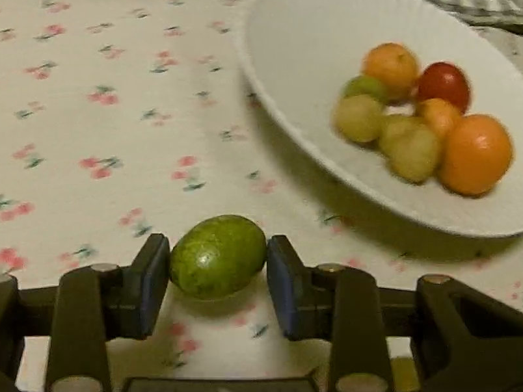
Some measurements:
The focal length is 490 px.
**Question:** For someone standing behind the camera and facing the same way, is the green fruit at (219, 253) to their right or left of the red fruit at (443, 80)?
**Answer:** Left

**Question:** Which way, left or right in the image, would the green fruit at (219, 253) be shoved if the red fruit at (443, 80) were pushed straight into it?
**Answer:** Left

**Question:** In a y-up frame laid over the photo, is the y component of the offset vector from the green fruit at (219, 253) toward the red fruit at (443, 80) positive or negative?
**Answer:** Positive

